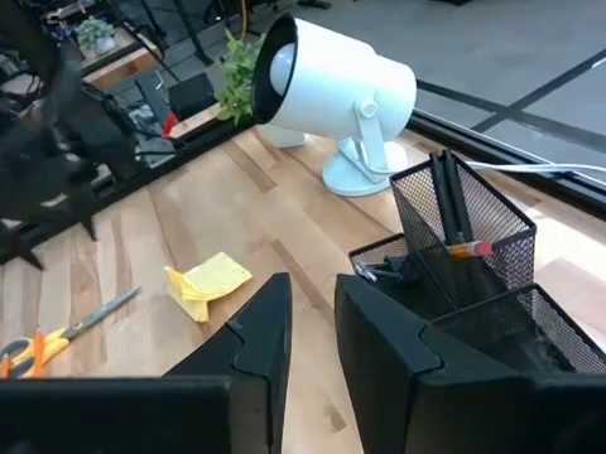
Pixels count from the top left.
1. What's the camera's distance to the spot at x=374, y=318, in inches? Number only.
3.2
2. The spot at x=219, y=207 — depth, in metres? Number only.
0.560
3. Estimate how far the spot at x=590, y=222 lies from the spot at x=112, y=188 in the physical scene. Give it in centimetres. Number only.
64.2
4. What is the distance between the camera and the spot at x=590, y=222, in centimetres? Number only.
35.9
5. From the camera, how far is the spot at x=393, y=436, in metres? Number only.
0.072
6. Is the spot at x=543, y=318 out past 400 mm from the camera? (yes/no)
no
